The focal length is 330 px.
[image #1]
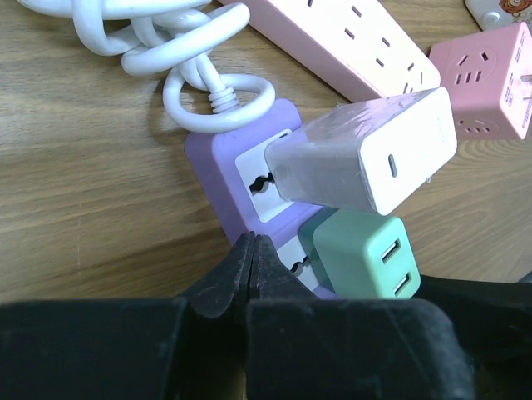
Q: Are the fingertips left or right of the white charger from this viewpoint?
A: left
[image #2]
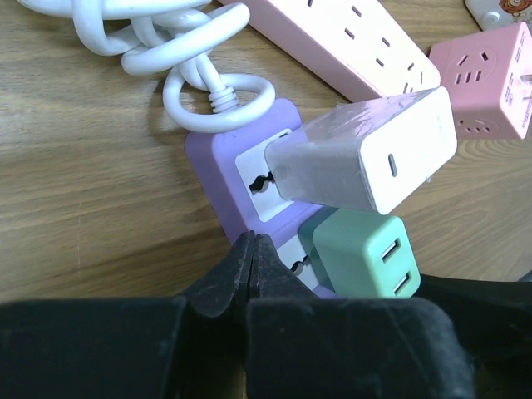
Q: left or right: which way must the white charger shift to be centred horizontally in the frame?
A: left
